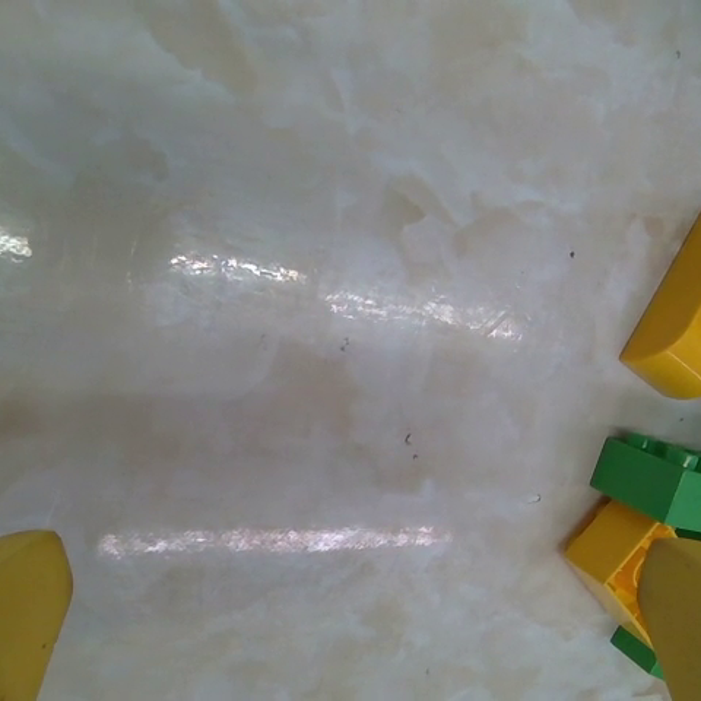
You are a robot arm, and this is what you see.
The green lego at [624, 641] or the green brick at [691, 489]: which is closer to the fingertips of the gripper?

green brick

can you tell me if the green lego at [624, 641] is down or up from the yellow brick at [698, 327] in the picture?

down

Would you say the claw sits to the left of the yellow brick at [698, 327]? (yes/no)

Yes

